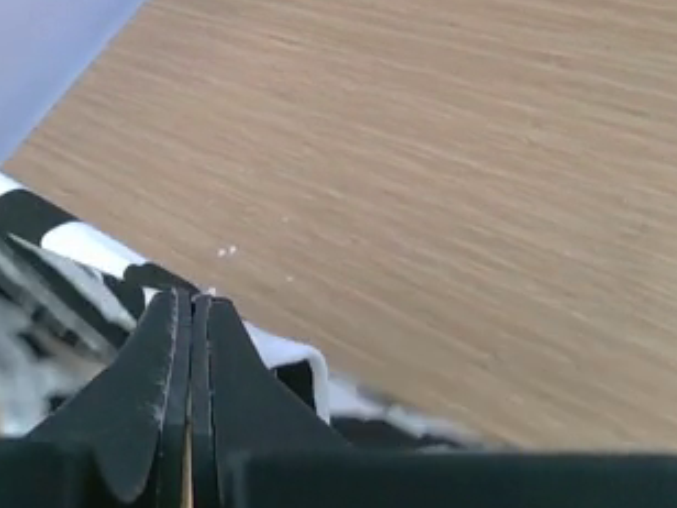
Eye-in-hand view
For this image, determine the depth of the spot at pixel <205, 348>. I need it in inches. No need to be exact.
Approximately 4 in.
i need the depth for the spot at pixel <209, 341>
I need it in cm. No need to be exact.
Depth: 11 cm.
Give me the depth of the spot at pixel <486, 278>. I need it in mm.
Roughly 632 mm from the viewpoint.
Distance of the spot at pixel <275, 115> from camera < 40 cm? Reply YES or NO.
NO
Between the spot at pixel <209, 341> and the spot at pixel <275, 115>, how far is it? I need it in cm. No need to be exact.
They're about 69 cm apart.
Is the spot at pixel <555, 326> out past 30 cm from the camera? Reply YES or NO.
YES
